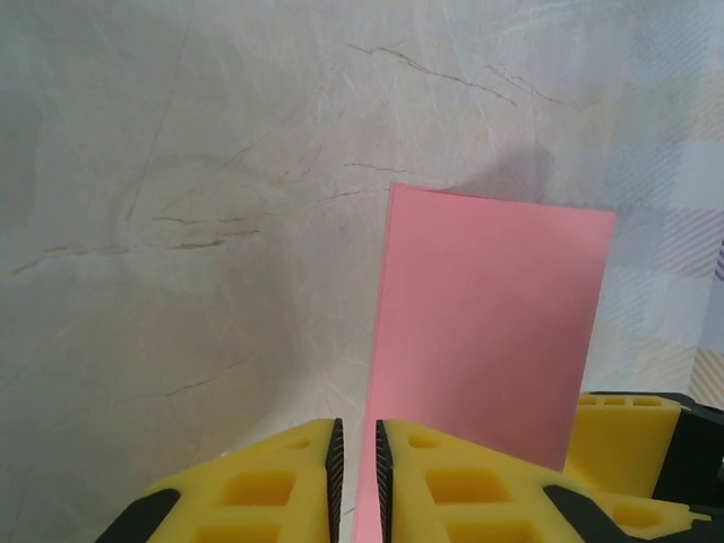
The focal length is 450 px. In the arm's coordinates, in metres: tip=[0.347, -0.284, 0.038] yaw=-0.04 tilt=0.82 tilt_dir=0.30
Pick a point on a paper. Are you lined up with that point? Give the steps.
Paper: at (487, 317)
Going straight down, the gripper lands at: (304, 410)
Error right in the picture ≈ 0.054 m
Error up in the picture ≈ 0.014 m
Picture right, in the arm's axes = (cos(yaw), sin(yaw)) = (cos(-0.04), sin(-0.04)) = (0.999, -0.040)
Picture up, in the arm's axes = (-sin(yaw), cos(yaw)) = (0.040, 0.999)
Move = error right * picture right + error up * picture up = 0.054 * (0.999, -0.040) + 0.014 * (0.040, 0.999) = (0.055, 0.012) m
Target = tip + move = (0.347, -0.284) + (0.055, 0.012) = (0.402, -0.272) m
Length of the move = sqrt(0.055^2 + 0.012^2) = 0.056 m
Lined up (within 0.02 m)? 0.056 >= 0.02, so no
